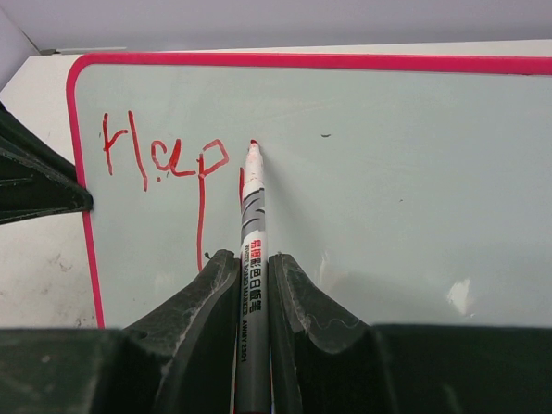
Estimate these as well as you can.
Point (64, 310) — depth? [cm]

41.8 cm

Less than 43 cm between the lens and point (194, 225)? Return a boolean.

true

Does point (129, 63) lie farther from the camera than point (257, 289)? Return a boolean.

true

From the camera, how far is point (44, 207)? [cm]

24.6 cm

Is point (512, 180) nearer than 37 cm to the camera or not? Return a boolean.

true

